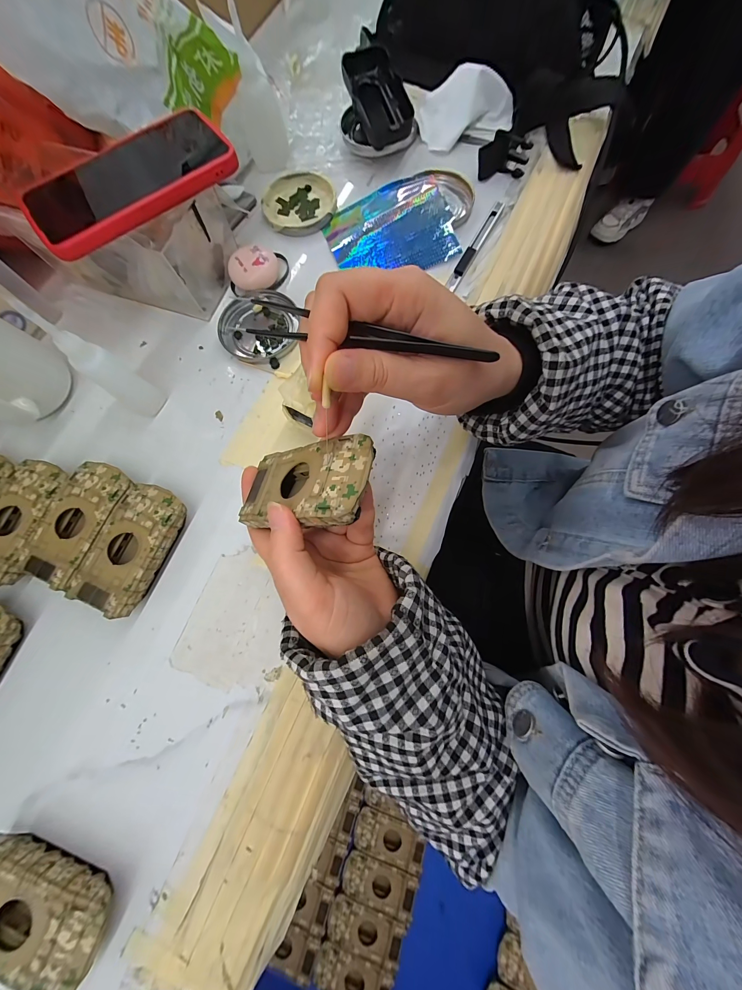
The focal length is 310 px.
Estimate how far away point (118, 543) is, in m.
0.238
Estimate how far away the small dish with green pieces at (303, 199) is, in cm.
34.8
